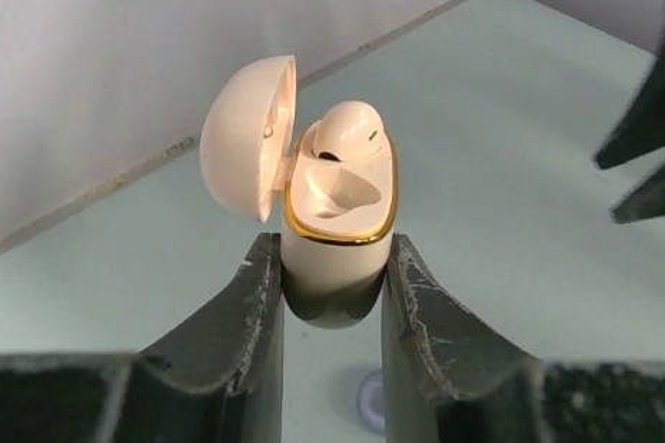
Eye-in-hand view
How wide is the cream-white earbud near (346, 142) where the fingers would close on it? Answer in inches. approx. 0.6 inches
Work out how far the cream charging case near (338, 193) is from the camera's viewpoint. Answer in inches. approx. 4.9 inches
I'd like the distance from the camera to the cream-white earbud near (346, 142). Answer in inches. approx. 4.9 inches
